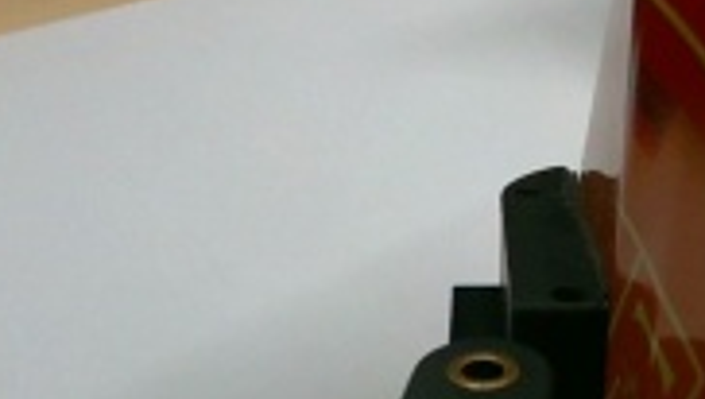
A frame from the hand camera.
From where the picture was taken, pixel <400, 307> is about 34.1 centimeters away.
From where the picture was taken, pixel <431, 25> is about 50.4 centimeters away.
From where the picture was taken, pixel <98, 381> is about 30.8 centimeters away.
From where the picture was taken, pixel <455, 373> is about 7.8 centimeters away.
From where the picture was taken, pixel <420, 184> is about 39.8 centimeters away.
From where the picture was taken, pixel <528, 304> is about 9.2 centimeters away.
